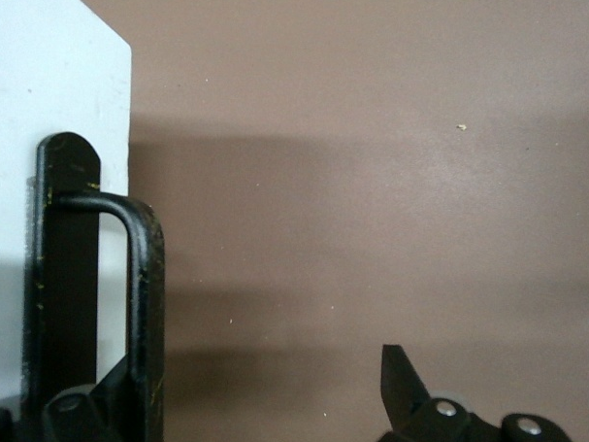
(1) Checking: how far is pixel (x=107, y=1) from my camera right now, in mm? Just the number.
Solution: 300
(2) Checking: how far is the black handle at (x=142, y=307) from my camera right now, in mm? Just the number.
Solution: 117
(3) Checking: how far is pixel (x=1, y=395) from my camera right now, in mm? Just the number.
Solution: 113
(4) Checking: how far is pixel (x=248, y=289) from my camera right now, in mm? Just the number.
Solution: 287
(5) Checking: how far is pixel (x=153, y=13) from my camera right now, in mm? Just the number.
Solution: 298
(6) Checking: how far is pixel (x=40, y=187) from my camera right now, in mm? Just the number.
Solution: 125
